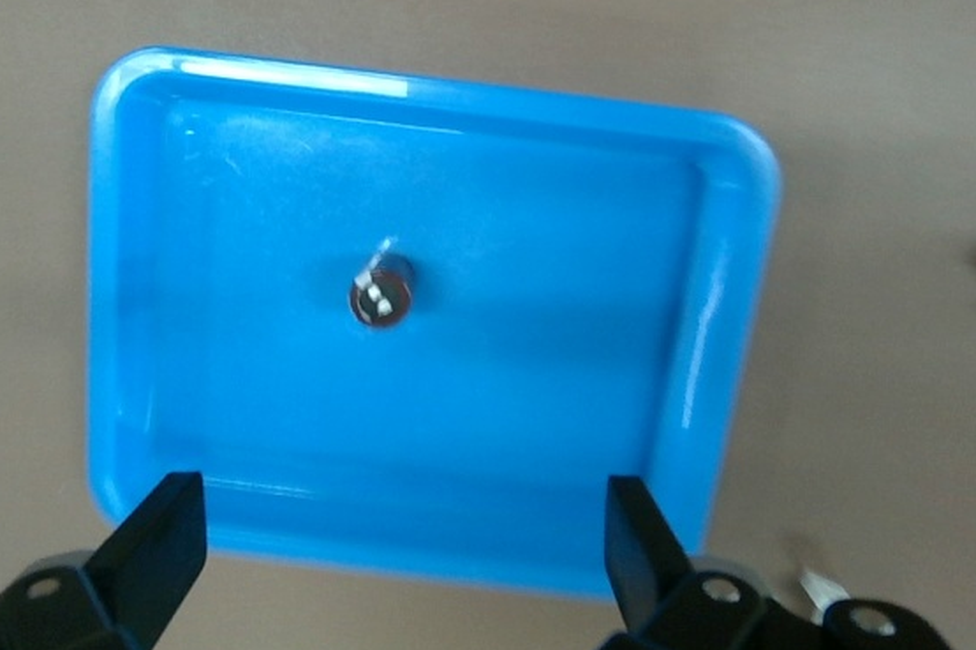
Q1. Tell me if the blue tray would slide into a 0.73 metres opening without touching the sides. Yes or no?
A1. yes

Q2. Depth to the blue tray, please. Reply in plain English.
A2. It's 0.362 metres away.

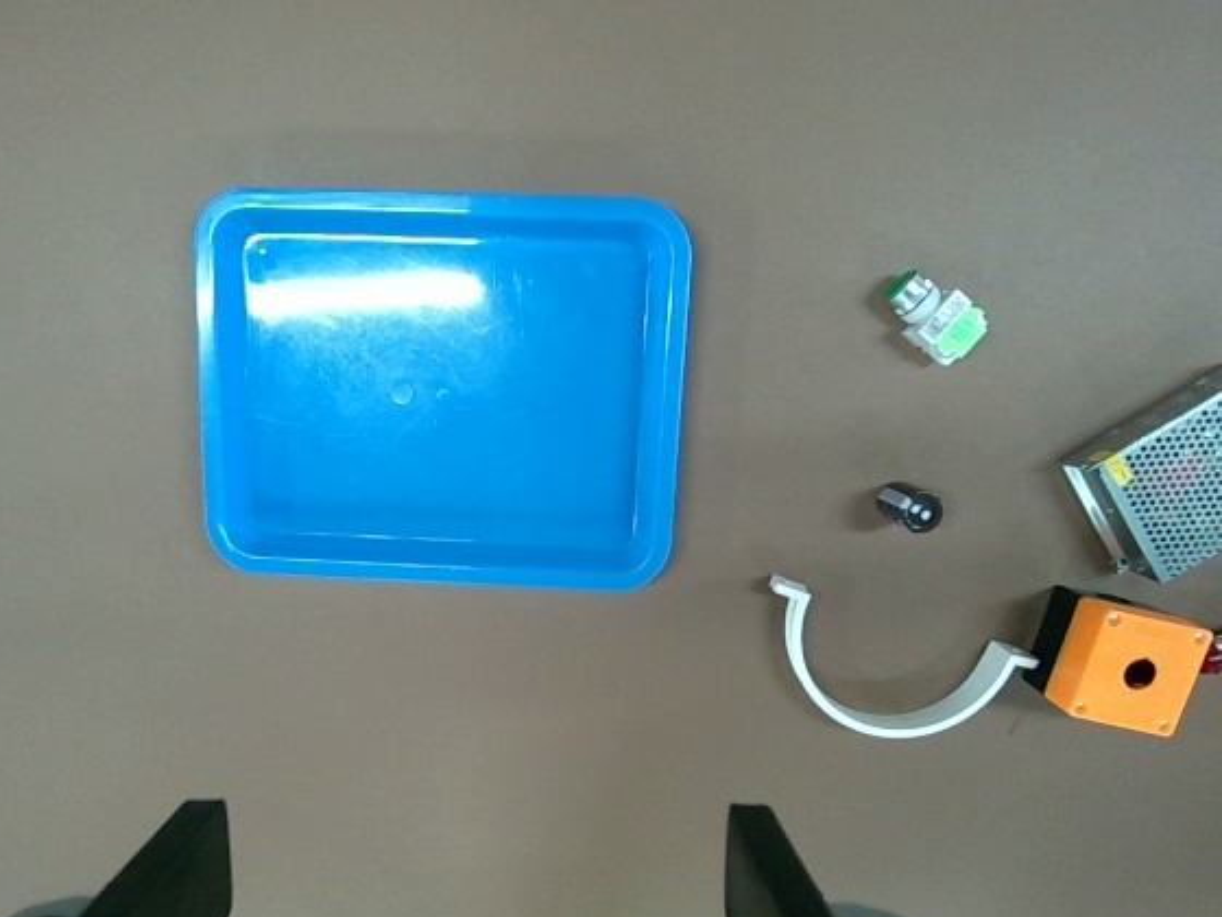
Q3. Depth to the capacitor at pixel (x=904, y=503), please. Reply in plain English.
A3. It's 0.564 metres away.

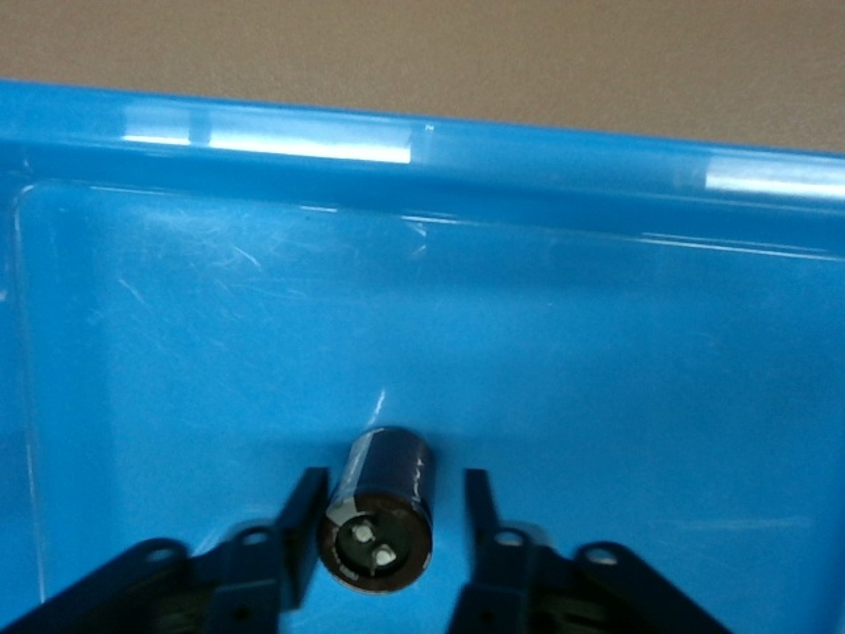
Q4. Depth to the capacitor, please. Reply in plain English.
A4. It's 0.129 metres away.

